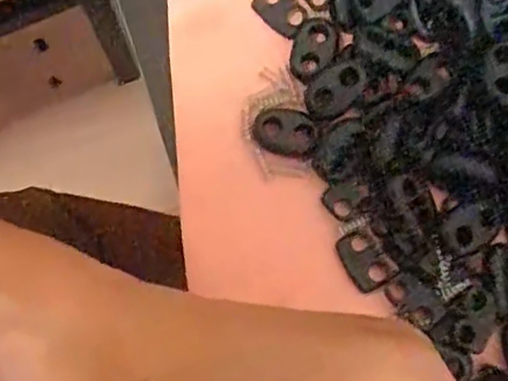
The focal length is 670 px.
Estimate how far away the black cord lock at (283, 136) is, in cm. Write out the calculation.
Endpoints: (251, 132), (314, 132)
Physical size ≈ 2.0 cm
Apparent size = 314 − 251 = 63 px
Depth = focal length × physical size / apparent size = 670 × 2.0 / 63 = 21.3 cm
